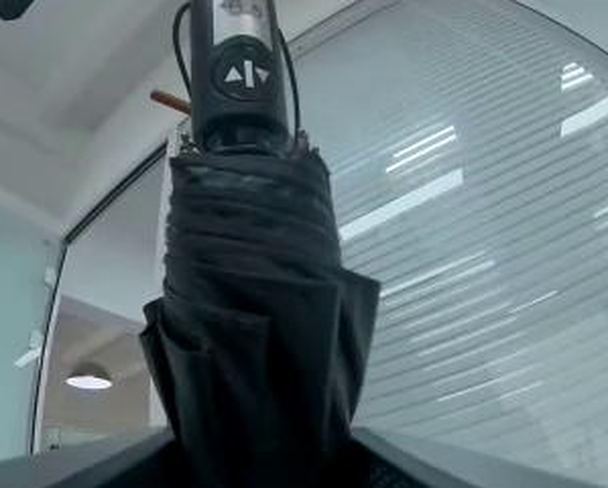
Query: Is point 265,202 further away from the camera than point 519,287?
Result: No
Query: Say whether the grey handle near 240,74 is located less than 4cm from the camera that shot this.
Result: No
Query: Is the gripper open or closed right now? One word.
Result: Closed
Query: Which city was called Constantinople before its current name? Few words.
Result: Istanbul, in Turkey
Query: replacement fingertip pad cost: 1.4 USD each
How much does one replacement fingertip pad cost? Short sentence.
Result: One replacement fingertip pad costs 1.4 USD.
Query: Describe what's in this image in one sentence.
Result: A folded black umbrella stands handle-up in front of the camera, with a glass partition with blinds and a pendant lamp behind it.
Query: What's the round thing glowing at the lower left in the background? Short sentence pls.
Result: It's a dome-shaped pendant lamp that is switched on.
